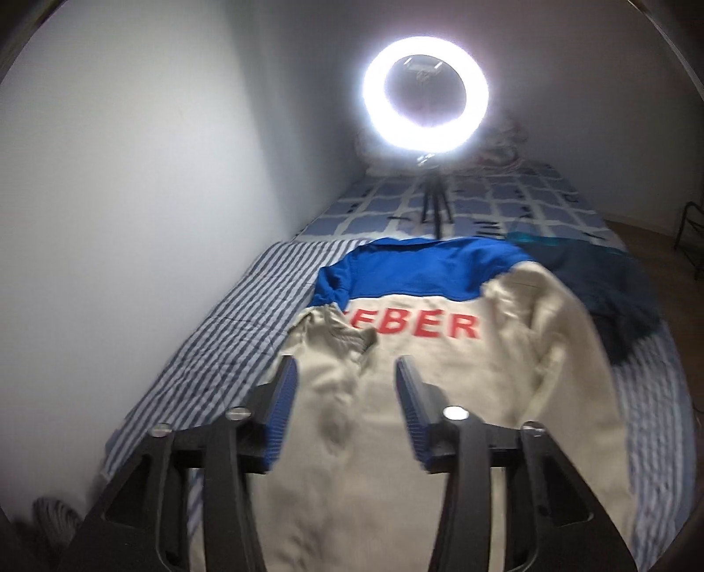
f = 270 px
closer one? the point at (428, 189) / the jacket located at (477, 374)
Tell me briefly.
=> The jacket located at (477, 374) is in front.
the depth at the white wall located at (132, 176)? Tell me briefly.
=> Close to 0.410 metres.
Less than 2 metres from the camera: is that where the point at (339, 254) is?
=> yes
Guess how far the point at (418, 518) is from the lens. Tell me briefly.
=> Roughly 0.226 metres.
How far away from the viewer does the point at (121, 270) sit? Tell me briefly.
=> The camera is 0.427 metres from the point at (121, 270).
How far apart are the jacket located at (477, 374) and the point at (121, 270) in real space, point to point? Tell me briefly.
=> Straight line: 0.673 metres.
